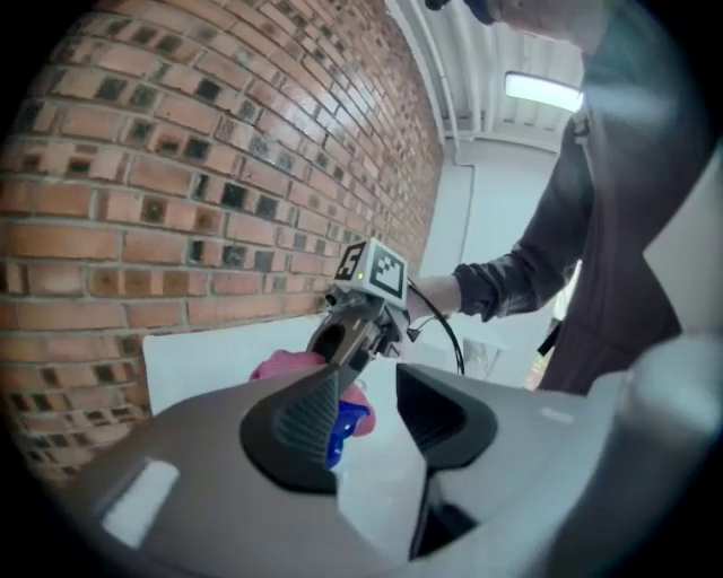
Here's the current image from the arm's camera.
Prompt: Which of the surface at column 251, row 330 and the cloth @ column 281, row 364 is the camera farther from?
Response: The surface at column 251, row 330

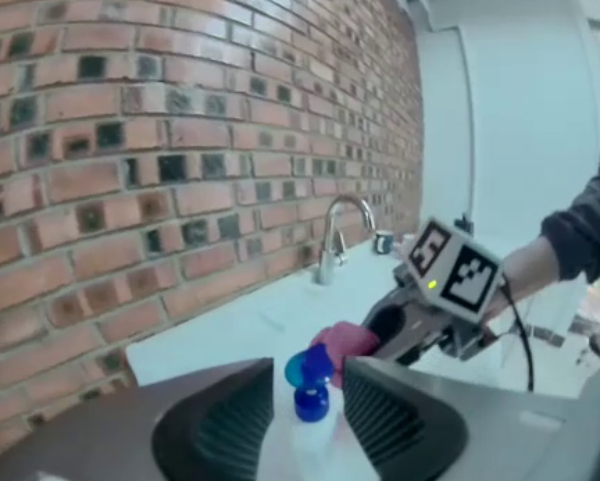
Prompt: Which of the surface at column 214, row 223 and the surface at column 346, row 96 is the camera farther from?
Response: The surface at column 346, row 96

